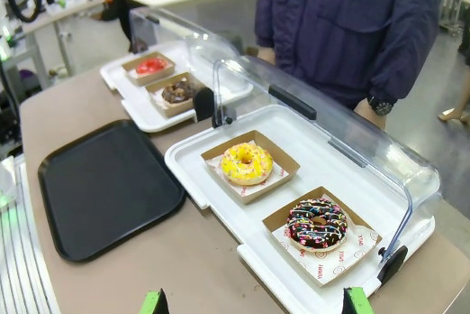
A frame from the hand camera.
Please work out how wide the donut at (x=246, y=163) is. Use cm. about 9.2 centimetres
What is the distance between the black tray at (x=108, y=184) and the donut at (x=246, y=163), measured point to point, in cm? about 27.9 centimetres
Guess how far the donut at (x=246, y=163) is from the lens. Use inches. about 23.8 inches
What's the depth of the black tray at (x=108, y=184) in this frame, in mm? about 586 millimetres
